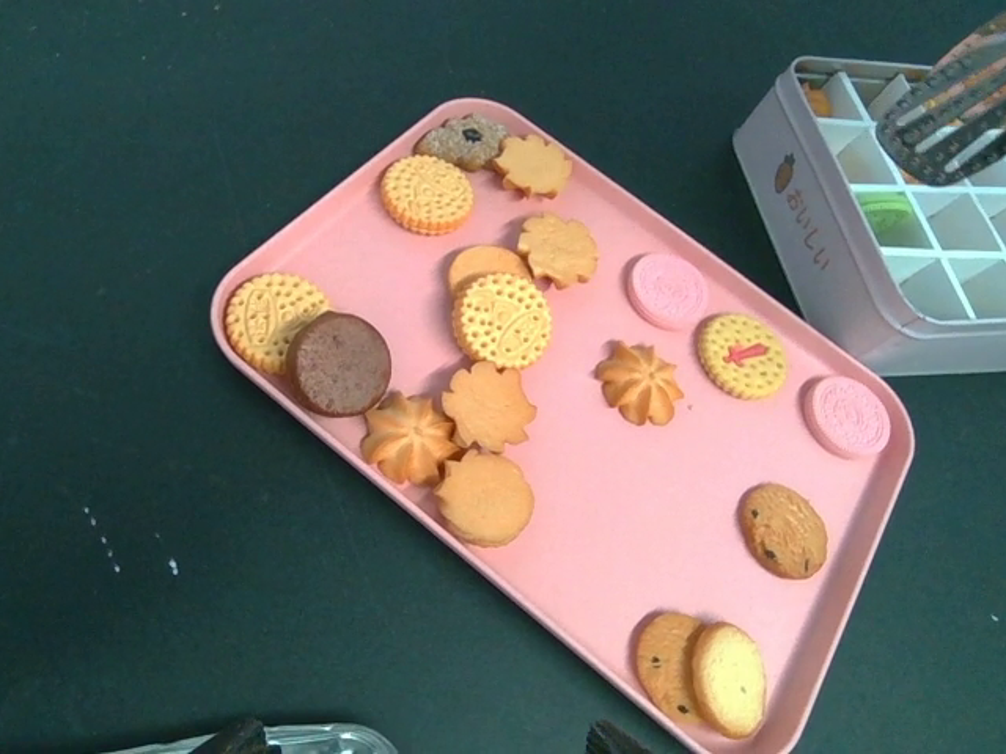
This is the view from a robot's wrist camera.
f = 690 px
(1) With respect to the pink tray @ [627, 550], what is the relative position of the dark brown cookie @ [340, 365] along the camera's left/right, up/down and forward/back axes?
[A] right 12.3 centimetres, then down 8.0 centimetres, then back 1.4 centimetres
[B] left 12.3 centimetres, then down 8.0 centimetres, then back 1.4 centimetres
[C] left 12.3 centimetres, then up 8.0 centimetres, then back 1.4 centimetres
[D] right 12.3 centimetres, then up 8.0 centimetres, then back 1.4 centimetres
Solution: [C]
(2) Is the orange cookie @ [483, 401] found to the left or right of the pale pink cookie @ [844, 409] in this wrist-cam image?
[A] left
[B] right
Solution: [A]
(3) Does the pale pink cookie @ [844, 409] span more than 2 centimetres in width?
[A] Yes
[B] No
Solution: [A]
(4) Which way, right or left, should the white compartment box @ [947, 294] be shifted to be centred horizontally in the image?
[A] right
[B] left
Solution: [B]
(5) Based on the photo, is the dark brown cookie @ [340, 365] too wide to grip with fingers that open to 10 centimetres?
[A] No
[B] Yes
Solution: [A]
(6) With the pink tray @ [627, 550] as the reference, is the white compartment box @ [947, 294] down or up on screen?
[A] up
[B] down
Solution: [A]
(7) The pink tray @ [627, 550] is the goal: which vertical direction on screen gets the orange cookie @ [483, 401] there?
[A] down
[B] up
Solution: [A]
